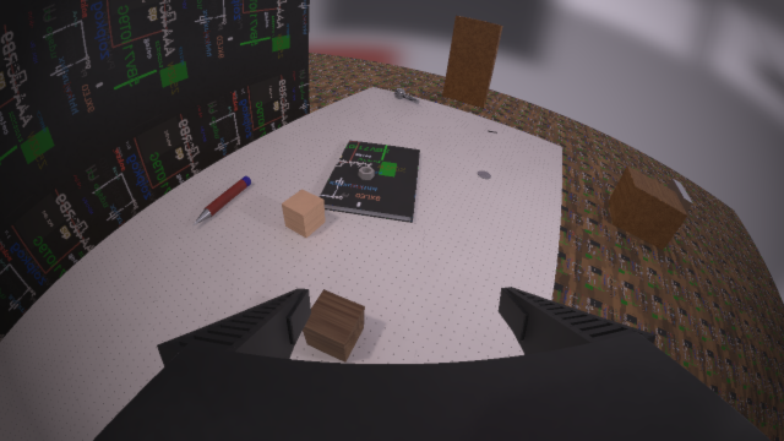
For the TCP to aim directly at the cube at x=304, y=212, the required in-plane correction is 101 mm left and 14 mm up.
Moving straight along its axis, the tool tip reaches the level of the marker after 233 mm.
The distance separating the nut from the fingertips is 302 mm.
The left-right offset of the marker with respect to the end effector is 229 mm left.
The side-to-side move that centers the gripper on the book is 25 mm left.
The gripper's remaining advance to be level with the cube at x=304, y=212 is 191 mm.
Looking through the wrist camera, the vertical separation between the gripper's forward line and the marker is 27 mm up.
